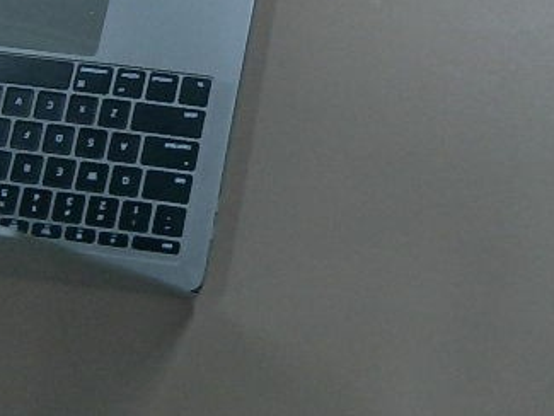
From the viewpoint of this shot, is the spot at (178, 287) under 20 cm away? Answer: no
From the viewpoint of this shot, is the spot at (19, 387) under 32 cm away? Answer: no
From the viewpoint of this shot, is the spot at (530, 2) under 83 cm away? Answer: yes
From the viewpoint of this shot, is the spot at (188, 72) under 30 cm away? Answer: no
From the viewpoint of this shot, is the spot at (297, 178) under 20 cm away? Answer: no
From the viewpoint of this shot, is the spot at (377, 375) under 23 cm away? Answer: no
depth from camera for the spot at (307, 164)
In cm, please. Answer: The camera is 43.8 cm from the spot at (307, 164).
